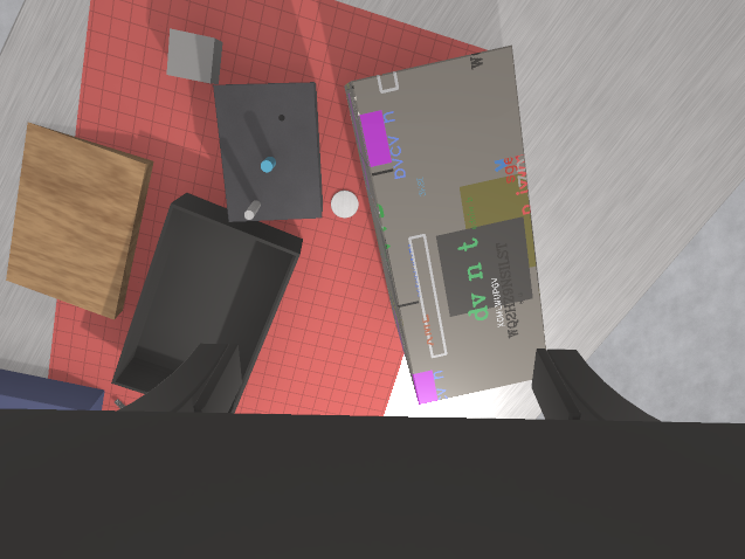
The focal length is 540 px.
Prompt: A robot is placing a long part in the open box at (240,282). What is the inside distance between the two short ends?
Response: 15.2 centimeters

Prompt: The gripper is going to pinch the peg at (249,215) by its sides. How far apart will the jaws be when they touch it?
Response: 0.6 centimeters

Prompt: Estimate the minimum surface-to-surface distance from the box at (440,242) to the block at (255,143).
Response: 2.1 centimeters

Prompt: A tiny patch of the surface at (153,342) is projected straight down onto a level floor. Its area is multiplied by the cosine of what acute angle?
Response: 0 deg

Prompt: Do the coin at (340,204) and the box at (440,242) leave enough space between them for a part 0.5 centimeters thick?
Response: yes

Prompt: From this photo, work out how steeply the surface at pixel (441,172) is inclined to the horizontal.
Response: 0 deg

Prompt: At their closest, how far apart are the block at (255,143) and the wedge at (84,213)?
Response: 6.3 centimeters

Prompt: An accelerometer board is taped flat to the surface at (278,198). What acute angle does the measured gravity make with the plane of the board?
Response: 90 deg

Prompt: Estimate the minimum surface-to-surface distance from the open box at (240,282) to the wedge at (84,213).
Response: 1.8 centimeters

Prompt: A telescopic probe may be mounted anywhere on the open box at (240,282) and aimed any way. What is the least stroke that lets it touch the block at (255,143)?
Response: 0.5 centimeters

